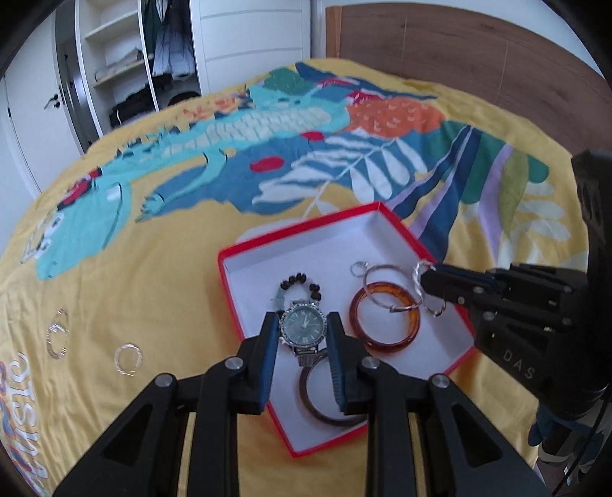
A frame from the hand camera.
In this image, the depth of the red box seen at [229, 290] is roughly 215 millimetres.
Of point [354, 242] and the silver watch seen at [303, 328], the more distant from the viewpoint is point [354, 242].
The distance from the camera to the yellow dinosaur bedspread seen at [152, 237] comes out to 291 millimetres.
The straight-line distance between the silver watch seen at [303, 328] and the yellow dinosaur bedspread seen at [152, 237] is 292 millimetres.
